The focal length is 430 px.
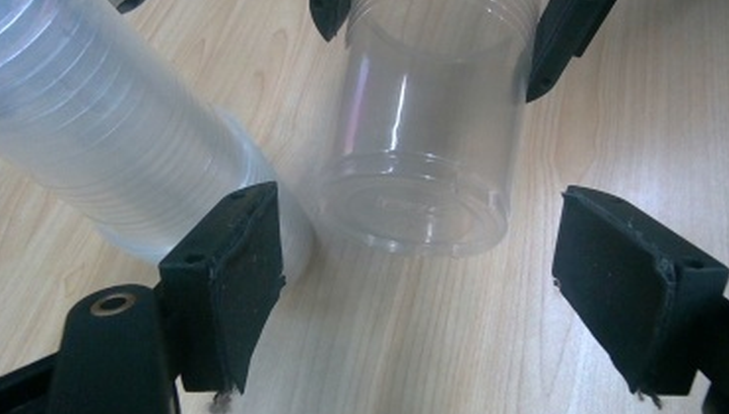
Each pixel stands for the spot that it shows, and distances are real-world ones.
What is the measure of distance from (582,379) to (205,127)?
0.200m

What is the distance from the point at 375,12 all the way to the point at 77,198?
109mm

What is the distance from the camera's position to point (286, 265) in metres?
0.227

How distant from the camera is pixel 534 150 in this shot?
0.251 m

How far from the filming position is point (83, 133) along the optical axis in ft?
0.387

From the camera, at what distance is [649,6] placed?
0.279 m

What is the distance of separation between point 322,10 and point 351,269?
15.0 cm

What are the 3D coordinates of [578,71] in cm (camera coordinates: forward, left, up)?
(26.8, -13.8, 8.7)

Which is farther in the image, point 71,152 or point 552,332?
point 552,332

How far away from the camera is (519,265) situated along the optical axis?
22.7cm

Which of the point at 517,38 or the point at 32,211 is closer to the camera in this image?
the point at 517,38

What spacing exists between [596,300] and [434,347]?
0.143 metres

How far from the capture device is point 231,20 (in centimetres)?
34.7

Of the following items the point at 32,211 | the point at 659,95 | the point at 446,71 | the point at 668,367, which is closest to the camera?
the point at 668,367

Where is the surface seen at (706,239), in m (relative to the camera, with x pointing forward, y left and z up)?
(0.214, -0.178, -0.017)

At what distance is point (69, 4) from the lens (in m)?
0.104

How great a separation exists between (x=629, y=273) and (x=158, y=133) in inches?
5.25

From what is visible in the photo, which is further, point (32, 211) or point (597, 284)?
point (32, 211)

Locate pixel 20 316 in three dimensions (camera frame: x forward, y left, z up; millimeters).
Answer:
(270, 211, -67)

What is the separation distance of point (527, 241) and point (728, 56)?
0.178 metres

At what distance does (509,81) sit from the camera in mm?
118

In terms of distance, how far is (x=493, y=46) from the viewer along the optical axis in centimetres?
11.5

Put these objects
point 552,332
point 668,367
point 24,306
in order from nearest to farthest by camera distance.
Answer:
point 668,367
point 552,332
point 24,306
